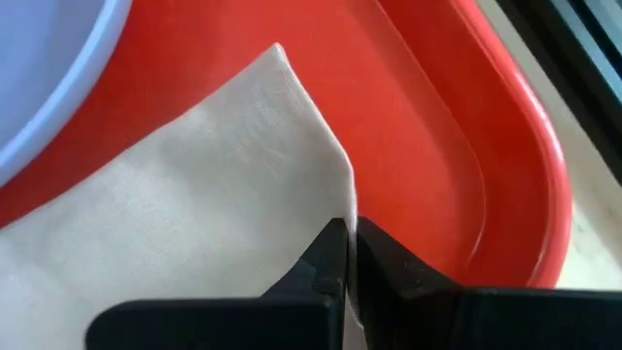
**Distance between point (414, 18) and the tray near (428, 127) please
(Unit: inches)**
1.9 inches

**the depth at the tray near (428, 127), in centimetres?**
14.1 centimetres

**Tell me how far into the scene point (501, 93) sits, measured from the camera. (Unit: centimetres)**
12.1 centimetres

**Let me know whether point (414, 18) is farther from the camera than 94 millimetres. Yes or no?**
yes

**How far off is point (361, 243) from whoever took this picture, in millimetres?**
84 millimetres

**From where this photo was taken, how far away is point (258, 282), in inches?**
4.8 inches

